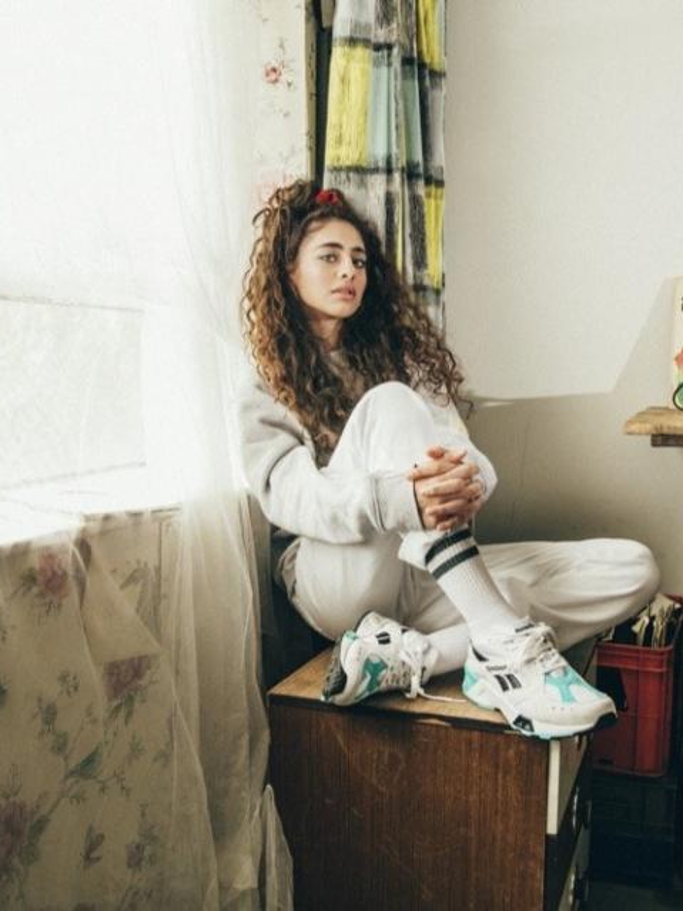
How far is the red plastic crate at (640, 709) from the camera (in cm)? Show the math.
Edge pixels: (636, 643), (629, 774)
Physical size ≈ 25.5 cm
Apparent size = √((636 − 629)² + (774 − 643)²) = 131 px
Focal length ≈ 830 px
Distance from the camera = focal length × physical size / apparent size = 830 × 25.5 / 131 = 161.6 cm
